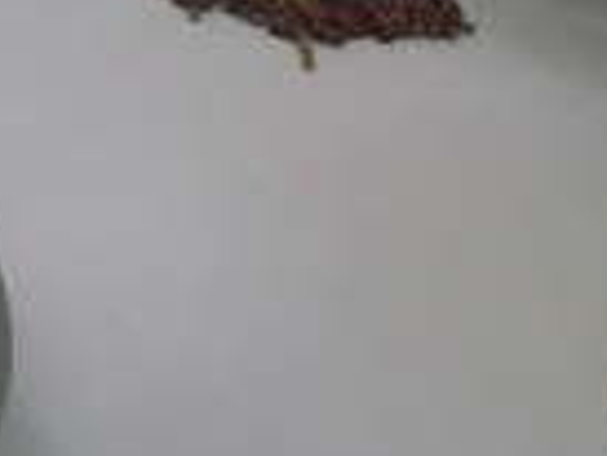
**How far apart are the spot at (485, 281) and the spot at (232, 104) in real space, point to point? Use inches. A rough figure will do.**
They're about 4 inches apart.

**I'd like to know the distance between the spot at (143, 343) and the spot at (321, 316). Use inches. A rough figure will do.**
roughly 2 inches

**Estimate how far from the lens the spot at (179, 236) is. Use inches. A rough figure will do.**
I'd estimate 10 inches.

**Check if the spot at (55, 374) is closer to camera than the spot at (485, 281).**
yes

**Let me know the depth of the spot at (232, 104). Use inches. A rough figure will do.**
About 12 inches.

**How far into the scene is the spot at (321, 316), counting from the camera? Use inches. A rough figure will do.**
Roughly 10 inches.

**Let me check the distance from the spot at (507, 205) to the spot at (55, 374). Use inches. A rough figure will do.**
roughly 6 inches

